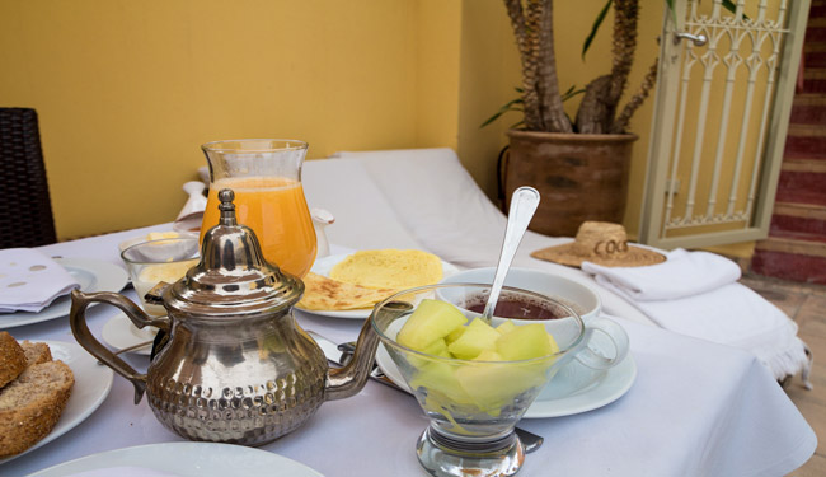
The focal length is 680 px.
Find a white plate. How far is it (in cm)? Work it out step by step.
Location: (557, 405)
Edges: (379, 366), (625, 392)
Span in pixels = sqrt((625 - 379)^2 + (392 - 366)^2) = 247 px
Real span: about 18.5 cm
Distance from the camera = focal length * real span / span in pixels = 680 * 18.5 / 247 = 50.9 cm
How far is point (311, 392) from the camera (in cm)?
45.3
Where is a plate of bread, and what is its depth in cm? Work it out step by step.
Location: (367, 280)
Edges: (296, 304), (453, 265)
Span in pixels = sqrt((453 - 296)^2 + (304 - 265)^2) = 162 px
Real span: about 17.8 cm
Distance from the camera = focal length * real span / span in pixels = 680 * 17.8 / 162 = 74.7 cm
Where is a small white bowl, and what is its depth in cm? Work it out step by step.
Location: (540, 286)
Edges: (442, 280), (601, 302)
Span in pixels = sqrt((601 - 442)^2 + (302 - 280)^2) = 161 px
Real span: about 13.8 cm
Distance from the camera = focal length * real span / span in pixels = 680 * 13.8 / 161 = 58.3 cm
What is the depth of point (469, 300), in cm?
51.2
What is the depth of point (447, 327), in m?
0.429
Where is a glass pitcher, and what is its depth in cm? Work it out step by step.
Location: (264, 196)
Edges: (231, 140), (308, 271)
Span in pixels = sqrt((308 - 231)^2 + (271 - 140)^2) = 152 px
Real span: about 13.6 cm
Distance from the camera = focal length * real span / span in pixels = 680 * 13.6 / 152 = 60.8 cm
